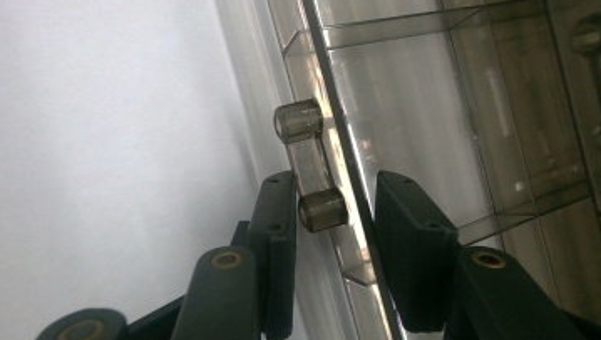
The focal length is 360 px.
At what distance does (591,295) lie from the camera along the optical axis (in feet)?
0.379

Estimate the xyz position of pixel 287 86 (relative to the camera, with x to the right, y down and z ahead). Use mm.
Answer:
(-4, -24, 103)

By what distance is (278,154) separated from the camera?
0.106 metres

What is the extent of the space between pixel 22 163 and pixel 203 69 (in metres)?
0.055

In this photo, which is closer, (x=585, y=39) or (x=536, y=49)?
(x=585, y=39)

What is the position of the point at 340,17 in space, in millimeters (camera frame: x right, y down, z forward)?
(14, -52, 126)

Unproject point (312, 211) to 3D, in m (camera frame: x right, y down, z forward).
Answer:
(0.003, 0.010, 0.089)

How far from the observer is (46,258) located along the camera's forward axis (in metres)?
0.094

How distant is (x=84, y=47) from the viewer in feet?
0.330

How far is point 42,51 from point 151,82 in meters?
0.028

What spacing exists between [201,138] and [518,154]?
0.108 meters

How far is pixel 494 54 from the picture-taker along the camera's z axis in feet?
0.413

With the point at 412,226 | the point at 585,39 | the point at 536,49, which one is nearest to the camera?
the point at 412,226

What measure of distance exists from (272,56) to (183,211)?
51 millimetres

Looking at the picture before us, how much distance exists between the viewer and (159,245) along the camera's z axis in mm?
103

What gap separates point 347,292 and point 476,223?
0.192 ft

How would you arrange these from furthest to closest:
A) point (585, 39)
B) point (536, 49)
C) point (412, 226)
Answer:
1. point (536, 49)
2. point (585, 39)
3. point (412, 226)

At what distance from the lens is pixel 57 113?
0.319ft

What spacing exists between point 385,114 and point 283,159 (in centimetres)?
4.5

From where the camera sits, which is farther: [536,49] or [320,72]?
[536,49]

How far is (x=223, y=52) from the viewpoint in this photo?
0.369ft

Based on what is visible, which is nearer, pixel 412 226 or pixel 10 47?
pixel 412 226

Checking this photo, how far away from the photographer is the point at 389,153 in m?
0.128
